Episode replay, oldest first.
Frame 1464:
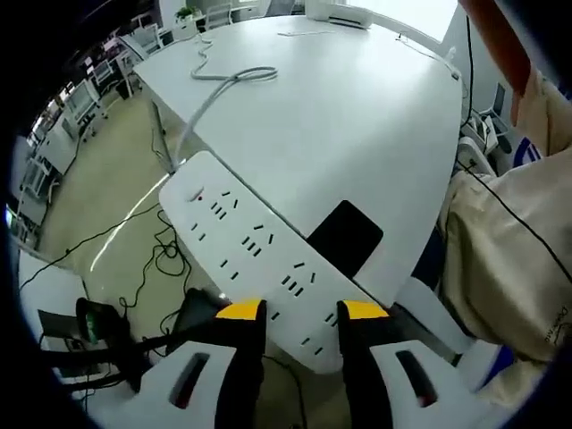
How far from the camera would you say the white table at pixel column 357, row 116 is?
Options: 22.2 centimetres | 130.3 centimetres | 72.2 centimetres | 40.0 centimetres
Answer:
22.2 centimetres
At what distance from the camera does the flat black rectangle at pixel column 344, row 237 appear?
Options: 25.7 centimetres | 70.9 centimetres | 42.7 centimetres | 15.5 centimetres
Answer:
15.5 centimetres
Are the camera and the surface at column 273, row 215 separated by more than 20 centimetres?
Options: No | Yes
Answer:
No
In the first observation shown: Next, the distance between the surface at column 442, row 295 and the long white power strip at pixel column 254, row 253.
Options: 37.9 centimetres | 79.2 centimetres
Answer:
37.9 centimetres
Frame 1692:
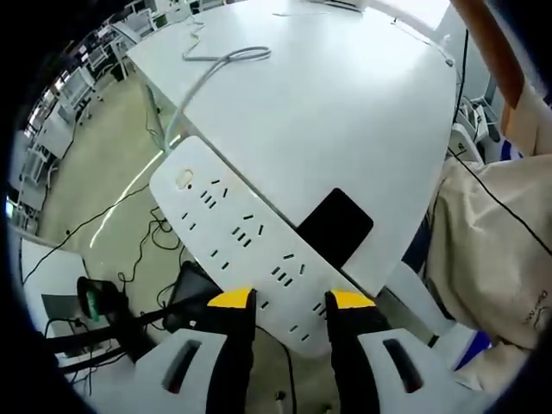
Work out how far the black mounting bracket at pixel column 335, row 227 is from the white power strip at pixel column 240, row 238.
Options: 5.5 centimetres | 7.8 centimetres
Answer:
7.8 centimetres
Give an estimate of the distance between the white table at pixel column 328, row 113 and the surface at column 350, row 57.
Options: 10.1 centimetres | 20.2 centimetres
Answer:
20.2 centimetres
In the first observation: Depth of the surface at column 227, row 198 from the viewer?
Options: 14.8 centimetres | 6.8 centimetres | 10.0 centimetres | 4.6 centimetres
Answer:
14.8 centimetres
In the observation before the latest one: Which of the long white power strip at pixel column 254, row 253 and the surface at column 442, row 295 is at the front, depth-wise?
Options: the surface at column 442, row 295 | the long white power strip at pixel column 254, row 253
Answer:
the long white power strip at pixel column 254, row 253
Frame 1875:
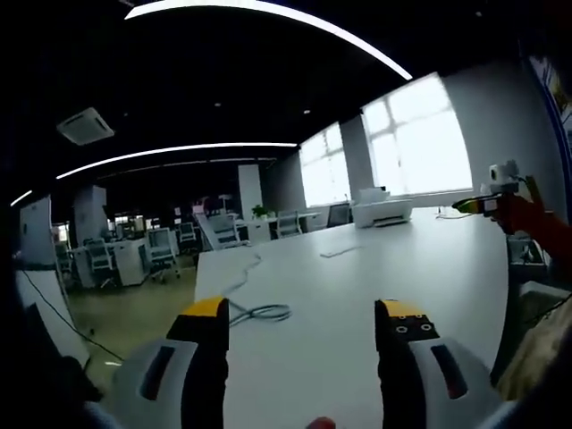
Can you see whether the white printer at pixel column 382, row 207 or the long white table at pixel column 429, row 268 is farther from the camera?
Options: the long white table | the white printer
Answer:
the white printer
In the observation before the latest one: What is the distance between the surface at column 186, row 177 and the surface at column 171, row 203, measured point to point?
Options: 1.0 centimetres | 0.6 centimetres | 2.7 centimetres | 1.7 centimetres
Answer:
2.7 centimetres
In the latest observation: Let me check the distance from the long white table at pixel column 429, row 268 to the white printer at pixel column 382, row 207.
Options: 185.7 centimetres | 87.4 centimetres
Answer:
87.4 centimetres
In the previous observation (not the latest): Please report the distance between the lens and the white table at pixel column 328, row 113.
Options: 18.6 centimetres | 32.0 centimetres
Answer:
18.6 centimetres
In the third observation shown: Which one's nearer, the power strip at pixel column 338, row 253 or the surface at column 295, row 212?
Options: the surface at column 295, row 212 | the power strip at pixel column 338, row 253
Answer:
the power strip at pixel column 338, row 253
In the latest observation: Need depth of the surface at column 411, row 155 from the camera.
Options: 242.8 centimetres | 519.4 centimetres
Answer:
242.8 centimetres
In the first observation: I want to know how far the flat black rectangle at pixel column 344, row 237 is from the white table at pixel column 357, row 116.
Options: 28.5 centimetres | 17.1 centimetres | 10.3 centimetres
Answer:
17.1 centimetres
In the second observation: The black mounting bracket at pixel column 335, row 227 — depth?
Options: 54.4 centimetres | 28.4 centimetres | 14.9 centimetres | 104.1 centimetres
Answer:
14.9 centimetres
